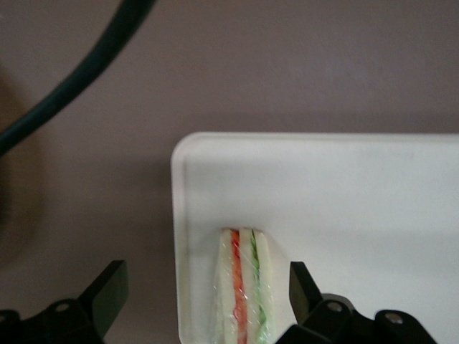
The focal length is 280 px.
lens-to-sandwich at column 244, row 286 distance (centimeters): 25.3
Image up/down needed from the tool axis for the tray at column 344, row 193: up
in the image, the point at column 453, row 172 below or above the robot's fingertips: above
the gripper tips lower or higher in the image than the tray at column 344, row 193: lower
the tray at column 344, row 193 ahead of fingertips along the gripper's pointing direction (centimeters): 11.3
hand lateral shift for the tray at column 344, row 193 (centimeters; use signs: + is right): 12.4
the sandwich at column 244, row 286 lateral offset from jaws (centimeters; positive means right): 2.4
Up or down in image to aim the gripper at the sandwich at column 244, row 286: down
